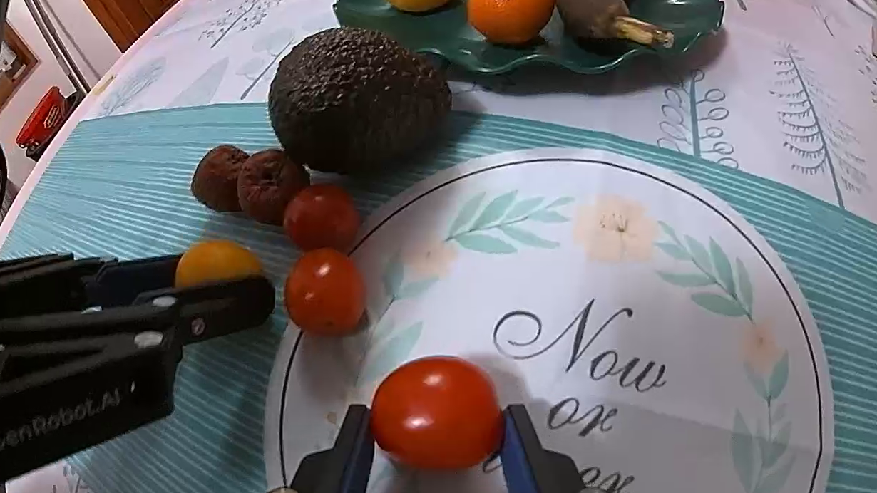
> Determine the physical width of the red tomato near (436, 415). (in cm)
Approximately 3.5 cm.
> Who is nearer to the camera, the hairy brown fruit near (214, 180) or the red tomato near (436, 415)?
The red tomato, I think.
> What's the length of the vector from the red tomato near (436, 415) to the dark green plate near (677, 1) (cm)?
About 26.4 cm, straight-line.
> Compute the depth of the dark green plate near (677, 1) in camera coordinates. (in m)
The camera is 0.183 m from the dark green plate near (677, 1).
